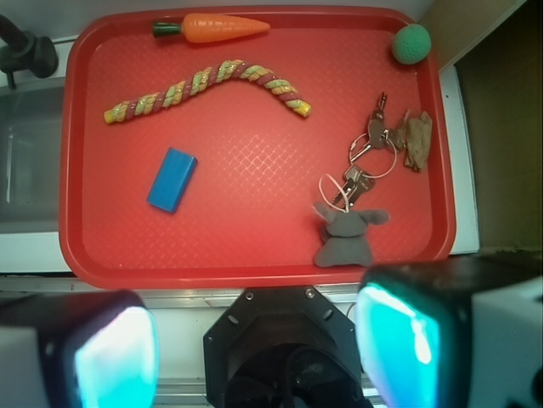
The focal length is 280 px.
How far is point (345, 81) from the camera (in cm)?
30.3
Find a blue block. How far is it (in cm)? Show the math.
Location: (178, 166)
Edges: (159, 208), (184, 153)
Size in the image = √((184 − 159)² + (208 − 153)²) = 60 px
True size ≈ 6.0 cm
Depth = focal length × true size ÷ size in the image = 280 × 6.0 ÷ 60 = 28.0 cm
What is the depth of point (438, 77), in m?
0.293
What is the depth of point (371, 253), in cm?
27.0
